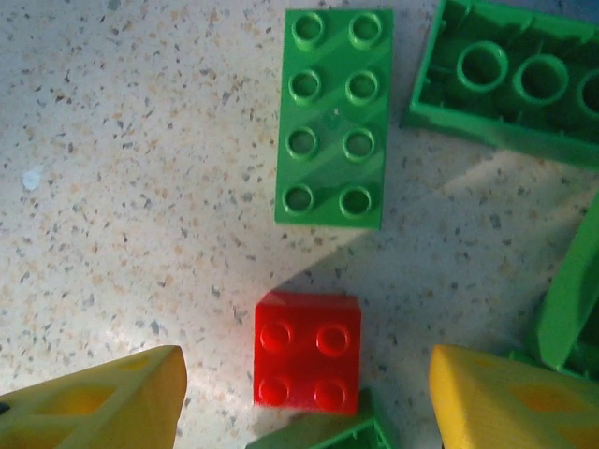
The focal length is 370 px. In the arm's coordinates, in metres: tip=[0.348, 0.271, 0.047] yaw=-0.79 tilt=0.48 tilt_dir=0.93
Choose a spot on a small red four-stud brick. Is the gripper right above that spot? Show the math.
Small red four-stud brick: pixel (307, 341)
Where the gripper would land: (309, 349)
Offset right in the image ≈ 0.000 m
Offset up in the image ≈ 0.001 m
Image right, in the arm's axes = (cos(yaw), sin(yaw)) = (cos(-0.79), sin(-0.79)) = (0.704, -0.710)
Image up, in the arm's axes = (-sin(yaw), cos(yaw)) = (0.710, 0.704)
Move = offset right × image right + offset up × image up = 0.000 × (0.704, -0.710) + 0.001 × (0.710, 0.704) = (0.001, 0.001) m
New position = tip + move = (0.348, 0.271) + (0.001, 0.001) = (0.349, 0.272) m
Distance to move = √(0.001² + 0.001²) = 0.001 m
Lined up (within 0.02 m)? 0.001 < 0.02, so yes
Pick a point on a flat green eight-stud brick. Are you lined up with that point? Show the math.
Flat green eight-stud brick: pixel (332, 117)
Where the gripper would land: (309, 349)
Offset right in the image ≈ 0.008 m
Offset up in the image ≈ 0.067 m
Image right, in the arm's axes = (cos(yaw), sin(yaw)) = (cos(-0.79), sin(-0.79)) = (0.704, -0.710)
Image up, in the arm's axes = (-sin(yaw), cos(yaw)) = (0.710, 0.704)
Move = offset right × image right + offset up × image up = 0.008 × (0.704, -0.710) + 0.067 × (0.710, 0.704) = (0.053, 0.041) m
New position = tip + move = (0.348, 0.271) + (0.053, 0.041) = (0.401, 0.312) m
Distance to move = √(0.053² + 0.041²) = 0.067 m
Lined up (within 0.02 m)? 0.067 ≥ 0.02, so no
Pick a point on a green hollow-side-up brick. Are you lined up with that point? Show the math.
Green hollow-side-up brick: pixel (510, 79)
Where the gripper would land: (309, 349)
Offset right in the image ≈ 0.058 m
Offset up in the image ≈ 0.075 m
Image right, in the arm's axes = (cos(yaw), sin(yaw)) = (cos(-0.79), sin(-0.79)) = (0.704, -0.710)
Image up, in the arm's axes = (-sin(yaw), cos(yaw)) = (0.710, 0.704)
Move = offset right × image right + offset up × image up = 0.058 × (0.704, -0.710) + 0.075 × (0.710, 0.704) = (0.094, 0.012) m
New position = tip + move = (0.348, 0.271) + (0.094, 0.012) = (0.442, 0.283) m
Distance to move = √(0.094² + 0.012²) = 0.095 m
Lined up (within 0.02 m)? 0.095 ≥ 0.02, so no
